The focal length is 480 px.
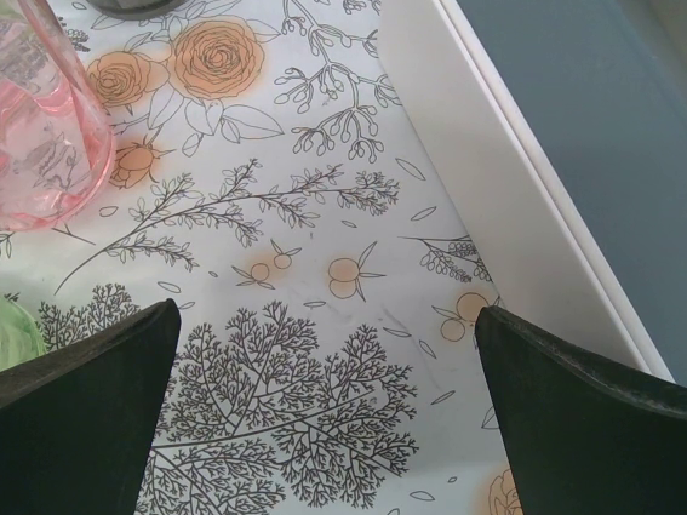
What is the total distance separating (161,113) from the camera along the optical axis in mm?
188

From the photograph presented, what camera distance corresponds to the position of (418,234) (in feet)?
0.585

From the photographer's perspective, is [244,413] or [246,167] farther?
[246,167]

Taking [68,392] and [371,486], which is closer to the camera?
[68,392]

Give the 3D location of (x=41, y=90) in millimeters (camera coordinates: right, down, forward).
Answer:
(-81, -45, 125)

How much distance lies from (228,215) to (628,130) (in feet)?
0.431

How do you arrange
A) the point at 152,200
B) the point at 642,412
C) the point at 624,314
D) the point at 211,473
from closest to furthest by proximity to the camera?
the point at 642,412 → the point at 624,314 → the point at 211,473 → the point at 152,200

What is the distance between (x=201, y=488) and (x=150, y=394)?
0.157 ft

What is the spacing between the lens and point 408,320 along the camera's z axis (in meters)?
0.170

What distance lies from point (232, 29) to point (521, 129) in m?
0.132

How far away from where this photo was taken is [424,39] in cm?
15.3

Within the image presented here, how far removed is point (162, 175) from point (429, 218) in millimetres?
103

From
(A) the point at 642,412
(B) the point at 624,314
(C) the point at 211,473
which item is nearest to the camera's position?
(A) the point at 642,412

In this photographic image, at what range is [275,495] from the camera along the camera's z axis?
155mm

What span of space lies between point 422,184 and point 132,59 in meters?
0.130

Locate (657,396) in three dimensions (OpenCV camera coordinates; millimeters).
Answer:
(52, 23, 80)

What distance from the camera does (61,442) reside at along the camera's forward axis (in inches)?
3.35

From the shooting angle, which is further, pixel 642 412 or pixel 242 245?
pixel 242 245

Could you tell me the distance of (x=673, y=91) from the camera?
135mm

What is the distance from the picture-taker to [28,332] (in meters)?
0.160

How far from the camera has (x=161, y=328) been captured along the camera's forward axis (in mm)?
135

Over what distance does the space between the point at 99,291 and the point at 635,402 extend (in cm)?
16.4

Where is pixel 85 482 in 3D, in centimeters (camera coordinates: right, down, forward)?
(-5.2, 4.5, 9.4)
